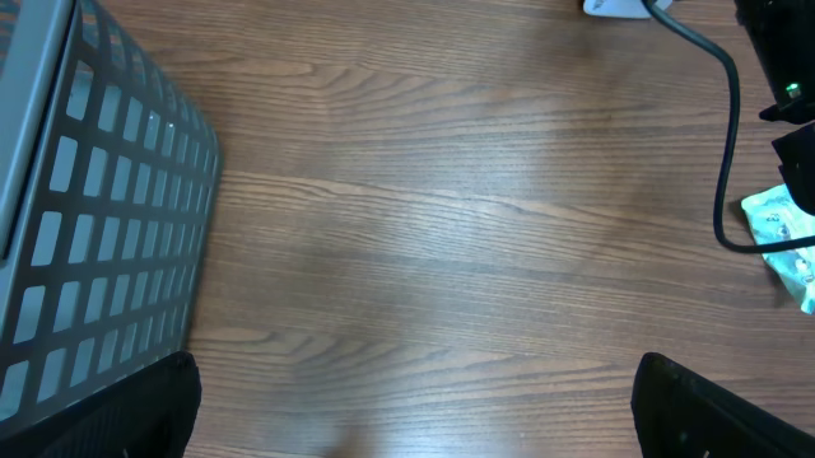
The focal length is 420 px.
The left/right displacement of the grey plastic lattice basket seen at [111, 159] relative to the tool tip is 0.167 m left.
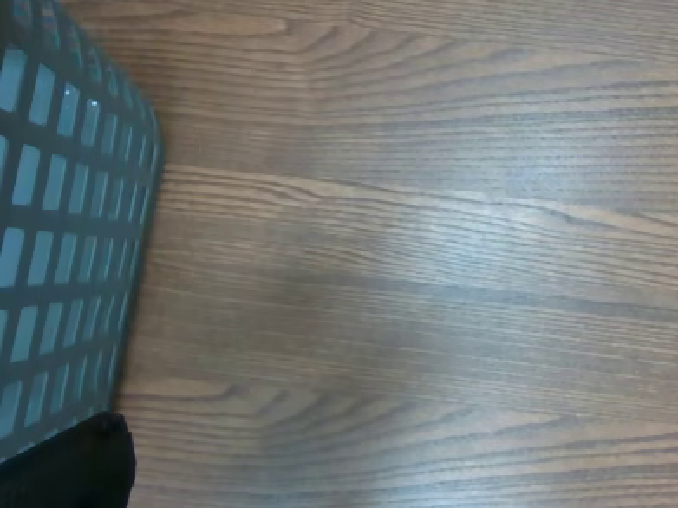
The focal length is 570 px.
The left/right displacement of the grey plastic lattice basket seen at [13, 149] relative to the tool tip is 0.167 m left.
